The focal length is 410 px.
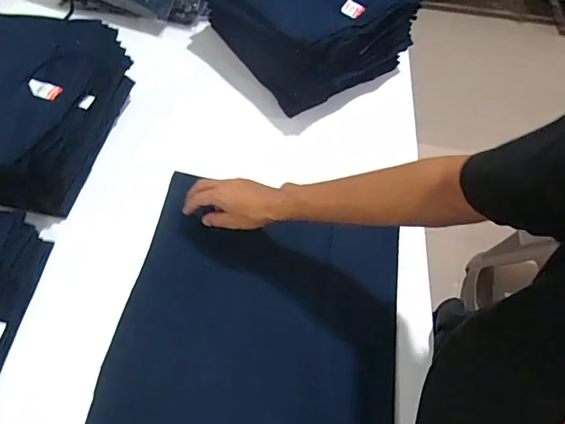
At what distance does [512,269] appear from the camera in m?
1.392

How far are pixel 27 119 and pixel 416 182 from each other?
0.569 metres

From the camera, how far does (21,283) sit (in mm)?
591

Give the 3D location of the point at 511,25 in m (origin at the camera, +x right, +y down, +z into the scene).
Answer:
(1.258, -1.036, 2.280)

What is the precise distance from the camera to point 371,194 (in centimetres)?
52.6

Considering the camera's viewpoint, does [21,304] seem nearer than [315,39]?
Yes

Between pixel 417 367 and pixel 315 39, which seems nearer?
pixel 417 367

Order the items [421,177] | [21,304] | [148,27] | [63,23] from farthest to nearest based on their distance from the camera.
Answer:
[148,27] > [63,23] > [21,304] > [421,177]

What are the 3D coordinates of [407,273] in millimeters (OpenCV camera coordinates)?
(201, 95, 684)

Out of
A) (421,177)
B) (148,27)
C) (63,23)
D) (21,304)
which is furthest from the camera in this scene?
(148,27)

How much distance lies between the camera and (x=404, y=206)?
1.670 feet

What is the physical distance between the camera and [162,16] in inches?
34.57

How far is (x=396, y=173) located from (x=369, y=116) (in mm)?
460

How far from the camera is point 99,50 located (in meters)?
0.663

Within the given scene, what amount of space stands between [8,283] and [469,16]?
2.421 metres

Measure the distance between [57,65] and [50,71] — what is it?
0.049ft

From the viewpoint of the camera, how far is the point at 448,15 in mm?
2192

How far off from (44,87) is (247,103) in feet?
1.210

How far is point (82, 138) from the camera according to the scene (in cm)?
64.7

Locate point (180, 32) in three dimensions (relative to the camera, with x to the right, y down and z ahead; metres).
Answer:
(-0.232, -0.411, 0.904)

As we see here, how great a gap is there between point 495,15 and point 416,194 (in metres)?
2.265

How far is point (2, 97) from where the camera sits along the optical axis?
0.596 m

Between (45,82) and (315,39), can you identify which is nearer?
(45,82)
